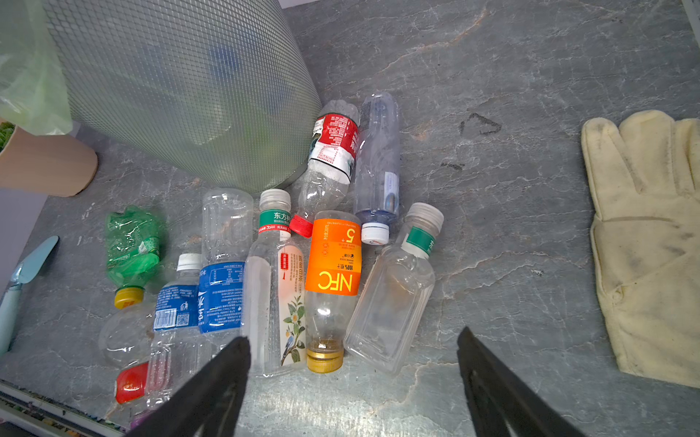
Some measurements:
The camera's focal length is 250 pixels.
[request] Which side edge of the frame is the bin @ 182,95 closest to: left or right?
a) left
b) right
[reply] a
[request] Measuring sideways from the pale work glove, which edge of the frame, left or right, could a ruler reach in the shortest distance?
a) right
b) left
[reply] a
